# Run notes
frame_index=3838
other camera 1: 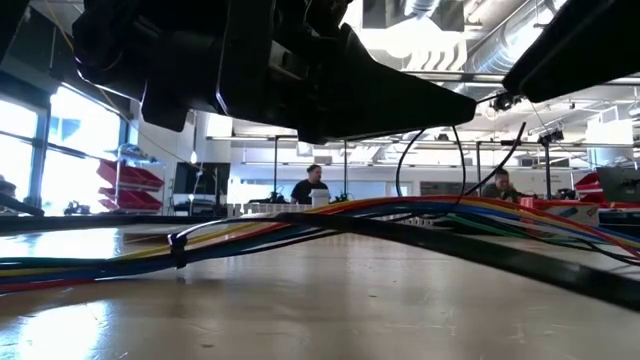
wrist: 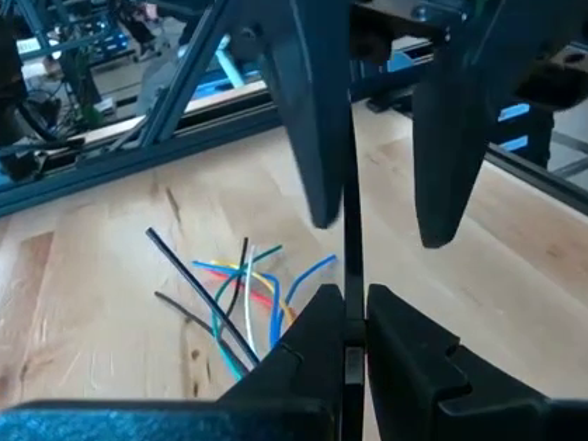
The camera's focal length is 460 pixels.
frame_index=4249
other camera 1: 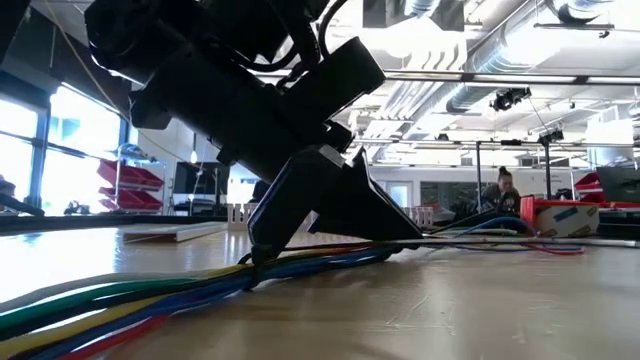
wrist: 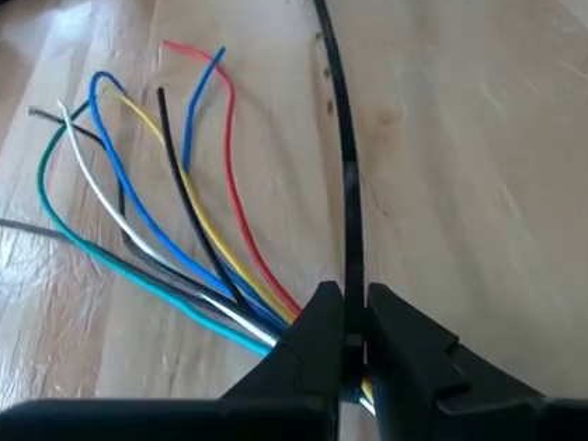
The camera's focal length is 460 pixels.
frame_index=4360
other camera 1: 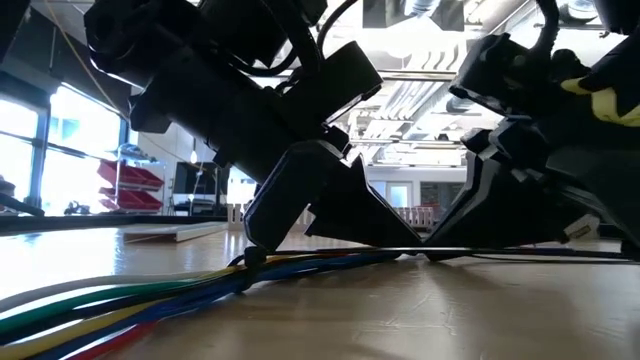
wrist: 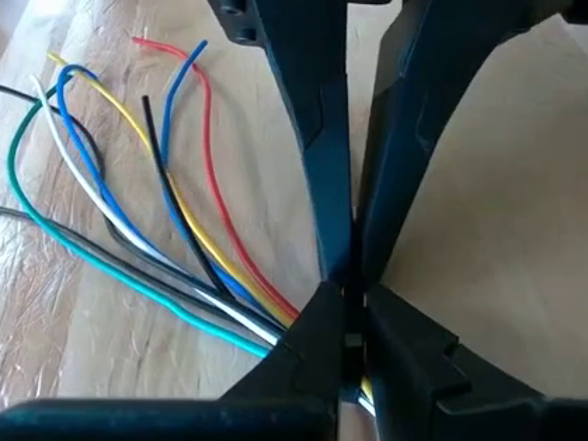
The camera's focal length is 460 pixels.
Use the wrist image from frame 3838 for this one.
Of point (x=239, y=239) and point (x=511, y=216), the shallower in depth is point (x=511, y=216).
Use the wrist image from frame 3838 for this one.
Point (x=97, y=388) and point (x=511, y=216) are 24 centimeters apart.
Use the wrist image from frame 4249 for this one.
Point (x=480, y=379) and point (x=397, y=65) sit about 14 centimeters from each other.
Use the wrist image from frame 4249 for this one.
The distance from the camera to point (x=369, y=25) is 19 centimeters.
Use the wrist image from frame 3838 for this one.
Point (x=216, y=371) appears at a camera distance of 22 centimeters.
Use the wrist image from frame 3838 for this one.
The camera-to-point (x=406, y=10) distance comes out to 15 centimeters.
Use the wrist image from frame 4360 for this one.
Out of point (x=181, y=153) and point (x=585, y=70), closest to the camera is point (x=585, y=70).
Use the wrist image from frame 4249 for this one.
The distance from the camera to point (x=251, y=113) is 19 centimeters.
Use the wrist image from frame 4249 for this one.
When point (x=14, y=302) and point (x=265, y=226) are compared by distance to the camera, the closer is point (x=265, y=226).
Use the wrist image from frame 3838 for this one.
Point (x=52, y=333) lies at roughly 27 centimeters from the camera.
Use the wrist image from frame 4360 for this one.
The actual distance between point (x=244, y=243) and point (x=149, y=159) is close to 6 centimeters.
